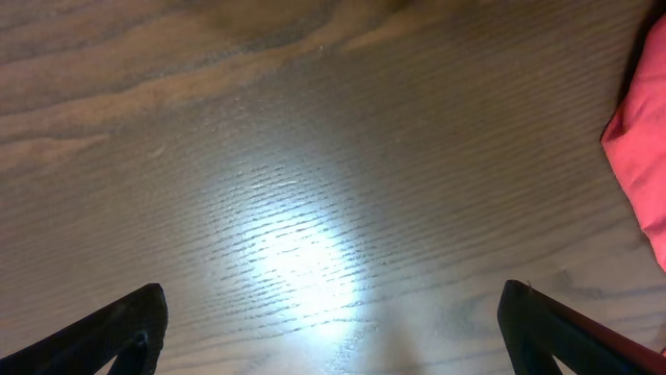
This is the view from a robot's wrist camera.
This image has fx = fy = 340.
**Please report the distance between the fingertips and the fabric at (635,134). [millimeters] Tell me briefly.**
From the fingertips, the distance to the fabric at (635,134) comes to 212 millimeters.

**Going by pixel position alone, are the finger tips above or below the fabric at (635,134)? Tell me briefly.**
In the photo, the finger tips are below the fabric at (635,134).

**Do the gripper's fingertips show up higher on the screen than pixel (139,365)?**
Yes.

